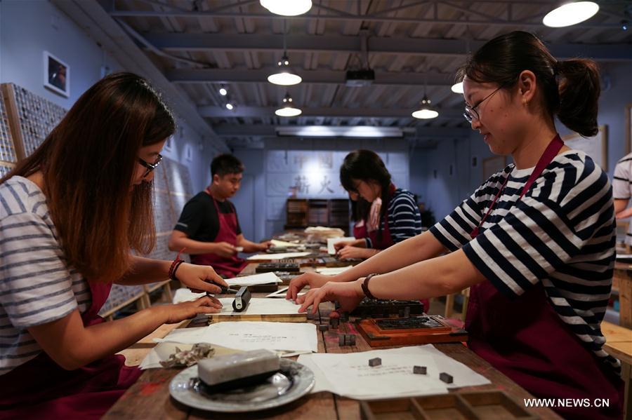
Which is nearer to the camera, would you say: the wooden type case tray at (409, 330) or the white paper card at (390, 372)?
The white paper card.
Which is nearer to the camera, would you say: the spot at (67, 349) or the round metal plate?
The round metal plate.
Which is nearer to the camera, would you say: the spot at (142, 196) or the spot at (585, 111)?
The spot at (585, 111).
